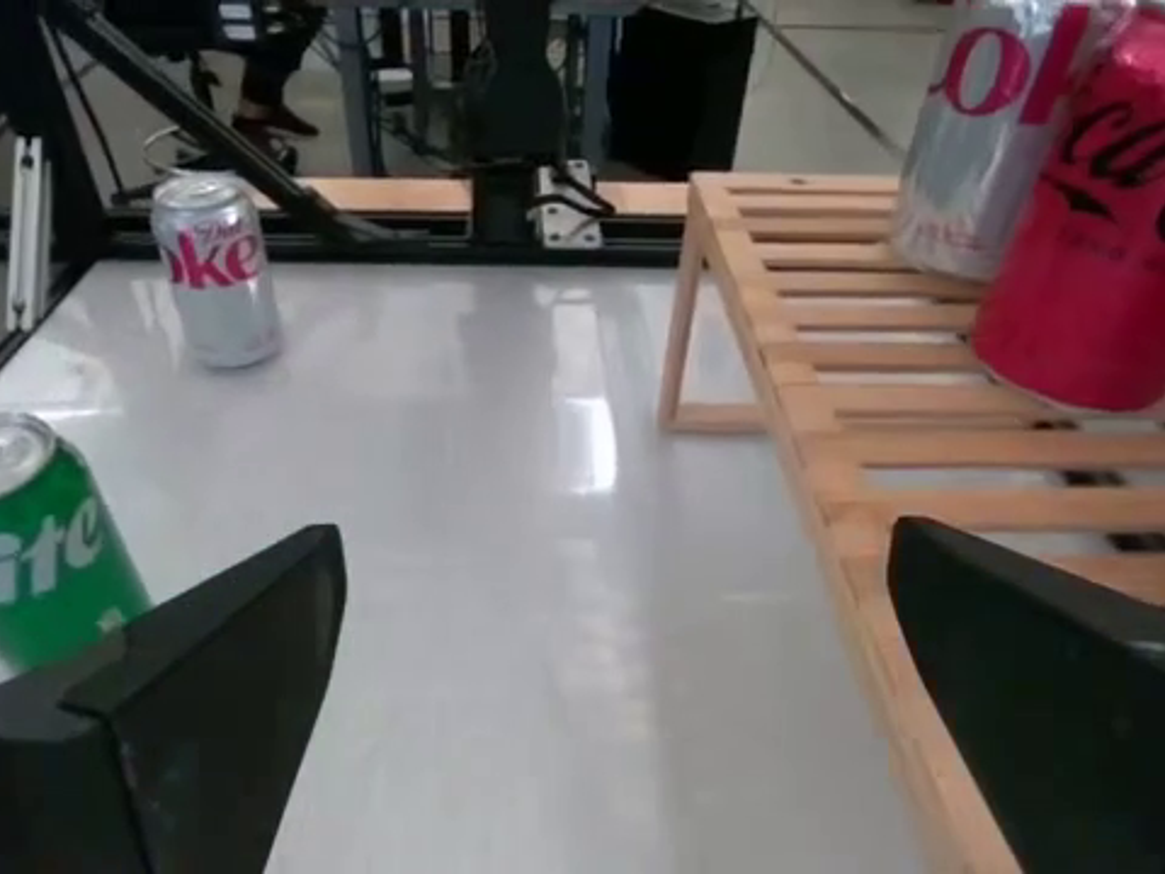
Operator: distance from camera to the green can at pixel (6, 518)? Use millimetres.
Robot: I'd estimate 298 millimetres.
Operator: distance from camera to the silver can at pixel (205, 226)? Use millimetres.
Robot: I'd estimate 501 millimetres.
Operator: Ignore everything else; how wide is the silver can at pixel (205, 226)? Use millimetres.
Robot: About 64 millimetres, judging by the image.
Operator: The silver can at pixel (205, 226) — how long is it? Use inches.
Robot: Roughly 5.2 inches.
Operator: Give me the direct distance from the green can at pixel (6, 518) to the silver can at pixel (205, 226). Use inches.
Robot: About 10.3 inches.
